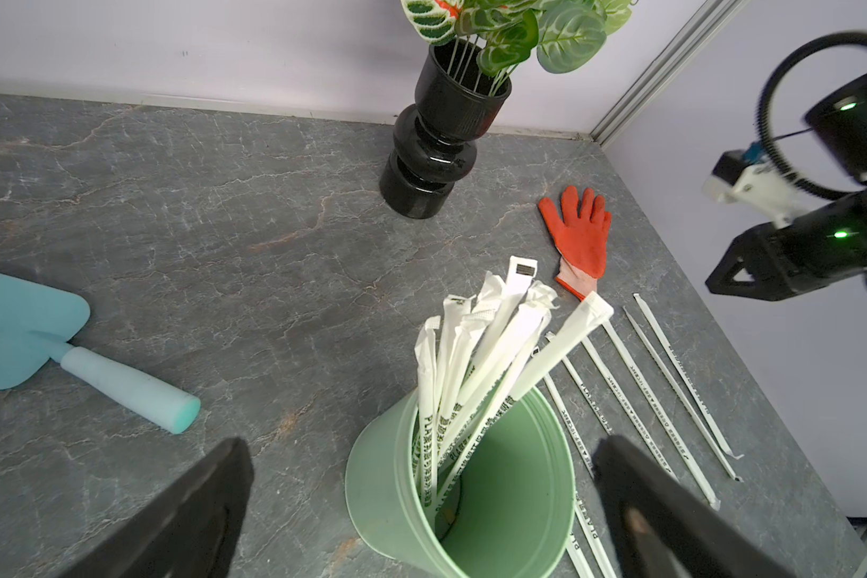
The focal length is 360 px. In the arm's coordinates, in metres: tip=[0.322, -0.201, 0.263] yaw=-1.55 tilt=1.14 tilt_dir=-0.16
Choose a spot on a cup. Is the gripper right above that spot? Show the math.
Cup: pixel (398, 481)
Where the gripper would land: (302, 510)
Offset right in the picture ≈ 0.031 m
Offset up in the picture ≈ 0.006 m
Picture right, in the arm's axes = (cos(yaw), sin(yaw)) = (cos(-1.55), sin(-1.55)) = (0.021, -1.000)
Picture up, in the arm's axes = (-sin(yaw), cos(yaw)) = (1.000, 0.021)
Move = offset right × picture right + offset up × picture up = 0.031 × (0.021, -1.000) + 0.006 × (1.000, 0.021) = (0.007, -0.031) m
New position = tip + move = (0.322, -0.201) + (0.007, -0.031) = (0.329, -0.232) m
Length of the move = √(0.007² + (-0.031)²) = 0.032 m
Lined up (within 0.02 m)? 0.032 ≥ 0.02, so no
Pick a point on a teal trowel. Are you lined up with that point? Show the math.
Teal trowel: pixel (1, 327)
Where the gripper would land: (302, 510)
Offset right in the picture ≈ -0.238 m
Offset up in the picture ≈ 0.103 m
Picture right, in the arm's axes = (cos(yaw), sin(yaw)) = (cos(-1.55), sin(-1.55)) = (0.021, -1.000)
Picture up, in the arm's axes = (-sin(yaw), cos(yaw)) = (1.000, 0.021)
Move = offset right × picture right + offset up × picture up = -0.238 × (0.021, -1.000) + 0.103 × (1.000, 0.021) = (0.098, 0.240) m
New position = tip + move = (0.322, -0.201) + (0.098, 0.240) = (0.420, 0.039) m
Length of the move = √(0.098² + 0.240²) = 0.259 m
Lined up (within 0.02 m)? 0.259 ≥ 0.02, so no
